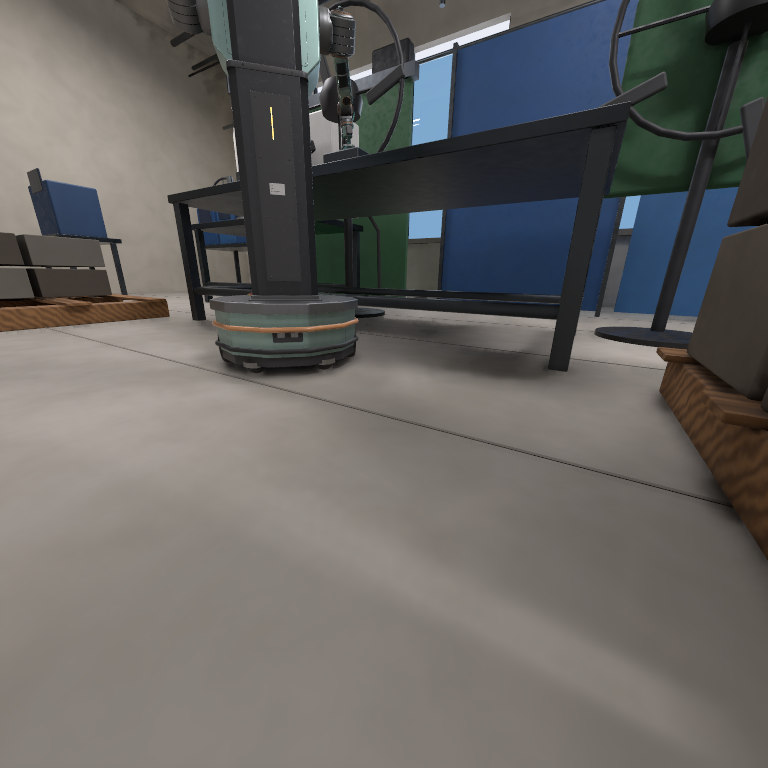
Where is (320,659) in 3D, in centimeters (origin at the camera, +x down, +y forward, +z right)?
(25.9, 30.4, -6.0)

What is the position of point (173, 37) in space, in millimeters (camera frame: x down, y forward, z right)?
(-5999, 5590, -3644)

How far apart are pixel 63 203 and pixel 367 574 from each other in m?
5.310

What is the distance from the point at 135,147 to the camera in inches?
212.94

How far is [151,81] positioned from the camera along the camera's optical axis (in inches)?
214.08

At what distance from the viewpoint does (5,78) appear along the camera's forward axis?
4.158 metres

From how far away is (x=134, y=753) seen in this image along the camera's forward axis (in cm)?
24.3

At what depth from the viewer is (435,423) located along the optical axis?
2.617 ft

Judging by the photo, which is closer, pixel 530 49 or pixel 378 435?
pixel 378 435

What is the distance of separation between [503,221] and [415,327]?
1937 millimetres

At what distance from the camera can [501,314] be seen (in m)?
1.335

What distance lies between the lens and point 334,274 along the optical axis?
4.489 meters

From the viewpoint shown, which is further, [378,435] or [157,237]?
[157,237]

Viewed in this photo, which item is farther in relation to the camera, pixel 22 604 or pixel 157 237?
pixel 157 237

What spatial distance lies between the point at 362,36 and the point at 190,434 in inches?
270.35

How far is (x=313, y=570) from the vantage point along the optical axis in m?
0.396

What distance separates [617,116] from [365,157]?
926mm

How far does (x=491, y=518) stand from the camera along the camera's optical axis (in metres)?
0.486

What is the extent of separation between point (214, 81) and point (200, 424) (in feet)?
28.203

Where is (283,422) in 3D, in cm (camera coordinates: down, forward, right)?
(9.4, 79.0, -24.6)

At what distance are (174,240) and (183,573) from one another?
24.568 feet

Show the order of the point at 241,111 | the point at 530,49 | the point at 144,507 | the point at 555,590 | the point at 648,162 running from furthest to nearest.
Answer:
the point at 530,49
the point at 648,162
the point at 241,111
the point at 144,507
the point at 555,590

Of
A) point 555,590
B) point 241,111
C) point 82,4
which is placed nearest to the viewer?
point 555,590
